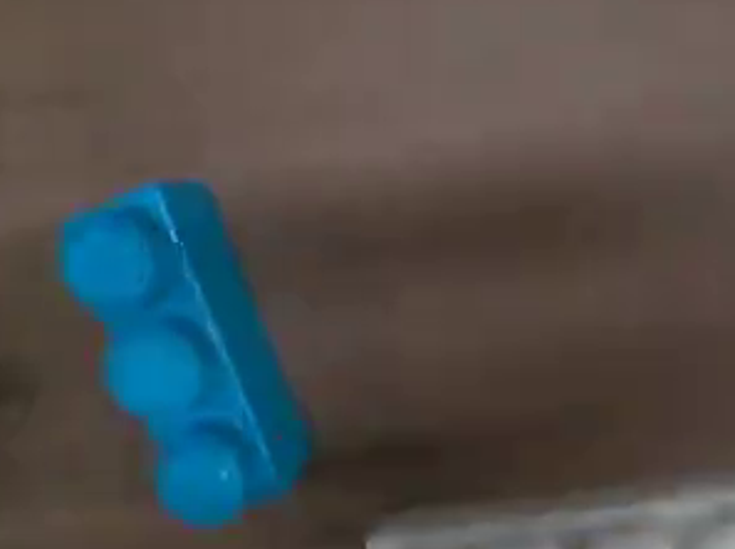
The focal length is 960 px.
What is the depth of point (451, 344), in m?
0.300
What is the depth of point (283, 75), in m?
0.286
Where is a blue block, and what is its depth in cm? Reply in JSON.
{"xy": [152, 263], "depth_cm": 24.8}
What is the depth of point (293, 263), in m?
0.298
